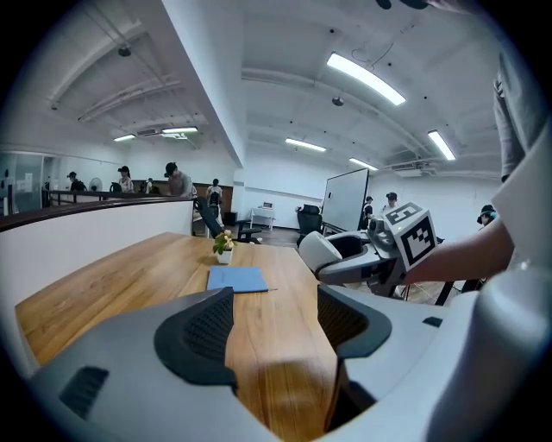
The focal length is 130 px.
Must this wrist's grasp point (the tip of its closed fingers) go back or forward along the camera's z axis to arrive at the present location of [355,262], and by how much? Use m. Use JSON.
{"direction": "forward", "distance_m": 0.050}

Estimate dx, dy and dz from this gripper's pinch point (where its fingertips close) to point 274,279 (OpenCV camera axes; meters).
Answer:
(-0.014, 0.193, 0.425)

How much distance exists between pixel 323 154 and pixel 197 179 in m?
5.078

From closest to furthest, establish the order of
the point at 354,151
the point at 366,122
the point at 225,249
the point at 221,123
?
the point at 225,249 → the point at 221,123 → the point at 366,122 → the point at 354,151

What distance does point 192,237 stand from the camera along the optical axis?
2.800 feet

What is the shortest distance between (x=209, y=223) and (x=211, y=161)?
4.337 metres

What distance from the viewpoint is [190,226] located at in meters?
1.271

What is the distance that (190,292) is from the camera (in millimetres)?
355

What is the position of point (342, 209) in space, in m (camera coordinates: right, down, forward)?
(1.063, -0.204, 1.943)

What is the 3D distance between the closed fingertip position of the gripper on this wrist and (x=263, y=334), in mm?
278

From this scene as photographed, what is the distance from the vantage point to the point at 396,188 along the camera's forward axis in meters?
3.941

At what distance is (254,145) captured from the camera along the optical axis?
14.816 ft

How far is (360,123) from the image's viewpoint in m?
2.569

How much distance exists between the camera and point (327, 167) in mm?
4968

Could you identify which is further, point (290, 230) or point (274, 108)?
point (290, 230)

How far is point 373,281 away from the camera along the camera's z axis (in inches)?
6.84

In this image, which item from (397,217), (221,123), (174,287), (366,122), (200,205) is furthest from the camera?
(366,122)

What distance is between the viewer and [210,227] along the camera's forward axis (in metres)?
1.324

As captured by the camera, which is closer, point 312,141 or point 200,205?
point 200,205

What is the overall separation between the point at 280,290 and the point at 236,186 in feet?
15.508

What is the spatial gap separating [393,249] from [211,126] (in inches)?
98.09

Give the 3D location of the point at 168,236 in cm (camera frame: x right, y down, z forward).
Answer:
(-77.2, 10.0, 77.9)

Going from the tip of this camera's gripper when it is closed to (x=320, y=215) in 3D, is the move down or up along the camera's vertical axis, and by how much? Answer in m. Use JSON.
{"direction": "up", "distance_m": 0.182}

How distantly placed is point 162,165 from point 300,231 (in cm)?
601.8

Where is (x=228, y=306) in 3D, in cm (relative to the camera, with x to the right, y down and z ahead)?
(-3.3, 5.9, 7.9)

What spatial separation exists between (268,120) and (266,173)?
1.867m

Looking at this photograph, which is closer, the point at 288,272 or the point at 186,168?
the point at 288,272
